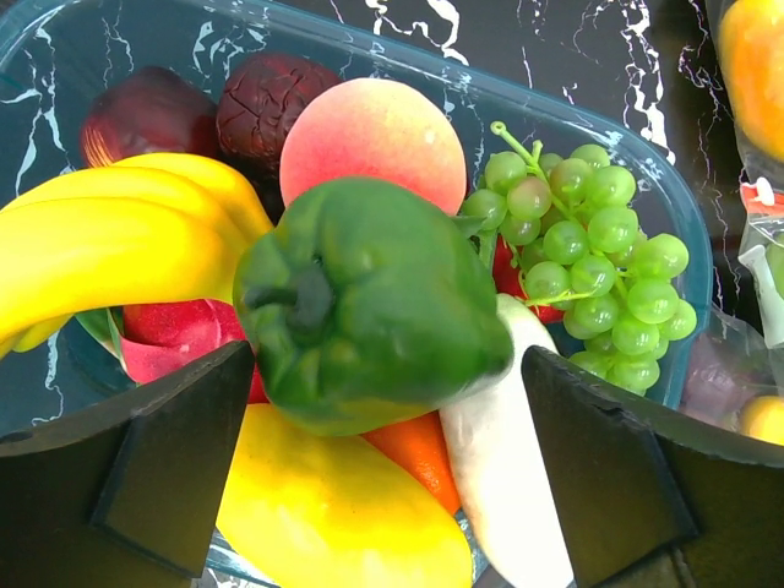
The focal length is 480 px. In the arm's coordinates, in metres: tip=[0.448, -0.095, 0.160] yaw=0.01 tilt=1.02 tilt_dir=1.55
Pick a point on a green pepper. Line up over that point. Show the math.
Green pepper: pixel (369, 300)
Spot straight below the gripper: (387, 360)
Error right in the image ≈ -0.007 m
Error up in the image ≈ 0.015 m
Image right, in the arm's axes = (cos(yaw), sin(yaw)) = (cos(0.01), sin(0.01)) = (1.000, 0.010)
Image up, in the arm's axes = (-sin(yaw), cos(yaw)) = (-0.010, 1.000)
Move = error right × image right + error up × image up = -0.007 × (1.000, 0.010) + 0.015 × (-0.010, 1.000) = (-0.007, 0.015) m
Target = tip + move = (0.448, -0.095) + (-0.007, 0.015) = (0.441, -0.080) m
Distance to move = √((-0.007)² + 0.015²) = 0.017 m
Lined up before moving (within 0.02 m)? 0.017 < 0.02, so yes
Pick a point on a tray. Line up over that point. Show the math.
Tray: pixel (576, 113)
Spot straight below the gripper: (387, 360)
Error right in the image ≈ 0.091 m
Error up in the image ≈ 0.119 m
Image right, in the arm's axes = (cos(yaw), sin(yaw)) = (cos(0.01), sin(0.01)) = (1.000, 0.010)
Image up, in the arm's axes = (-sin(yaw), cos(yaw)) = (-0.010, 1.000)
Move = error right × image right + error up × image up = 0.091 × (1.000, 0.010) + 0.119 × (-0.010, 1.000) = (0.090, 0.120) m
Target = tip + move = (0.448, -0.095) + (0.090, 0.120) = (0.538, 0.025) m
Distance to move = √(0.090² + 0.120²) = 0.150 m
Lined up before moving (within 0.02 m)? 0.150 ≥ 0.02, so no
